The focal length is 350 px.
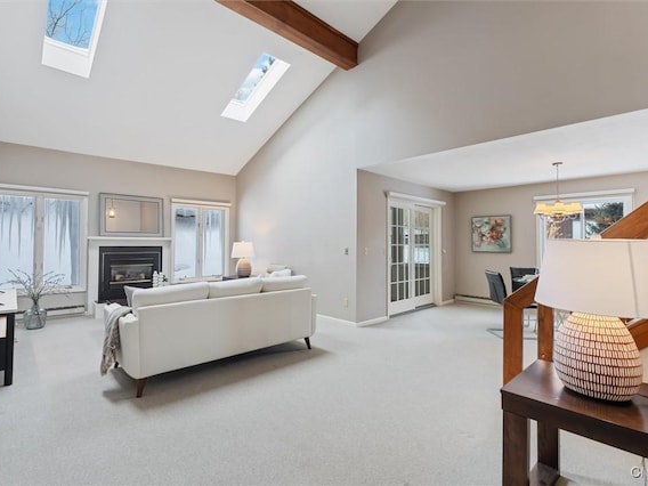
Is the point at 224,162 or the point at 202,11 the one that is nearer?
the point at 202,11

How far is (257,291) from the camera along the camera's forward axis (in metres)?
3.52

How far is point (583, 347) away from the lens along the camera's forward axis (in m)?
1.38

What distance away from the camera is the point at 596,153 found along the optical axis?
4.31 m

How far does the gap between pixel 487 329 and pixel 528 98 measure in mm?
2965

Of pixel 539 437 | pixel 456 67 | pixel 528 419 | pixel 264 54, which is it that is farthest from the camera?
pixel 264 54

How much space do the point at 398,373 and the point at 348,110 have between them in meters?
3.79

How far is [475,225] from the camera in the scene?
6.93 m

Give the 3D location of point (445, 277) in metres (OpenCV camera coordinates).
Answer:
(2.37, 0.68, 6.95)

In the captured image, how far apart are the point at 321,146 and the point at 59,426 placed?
4.69 metres

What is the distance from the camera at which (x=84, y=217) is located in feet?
18.1

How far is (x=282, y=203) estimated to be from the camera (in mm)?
6268

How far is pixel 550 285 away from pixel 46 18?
5.29 metres

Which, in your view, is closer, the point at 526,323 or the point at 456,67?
the point at 456,67

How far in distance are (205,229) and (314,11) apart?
4.36 meters

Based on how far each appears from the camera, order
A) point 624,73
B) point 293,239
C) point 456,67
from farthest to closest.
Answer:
point 293,239
point 456,67
point 624,73

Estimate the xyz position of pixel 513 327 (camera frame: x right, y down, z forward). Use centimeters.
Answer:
(125, 56, 236)

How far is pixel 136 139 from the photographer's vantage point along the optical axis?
5.63 m

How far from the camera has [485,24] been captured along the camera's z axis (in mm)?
3894

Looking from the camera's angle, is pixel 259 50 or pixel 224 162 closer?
pixel 259 50

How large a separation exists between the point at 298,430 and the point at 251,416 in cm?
37

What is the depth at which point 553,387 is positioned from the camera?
1.49m

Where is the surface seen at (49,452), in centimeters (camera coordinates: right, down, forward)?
(-157, 120, 194)
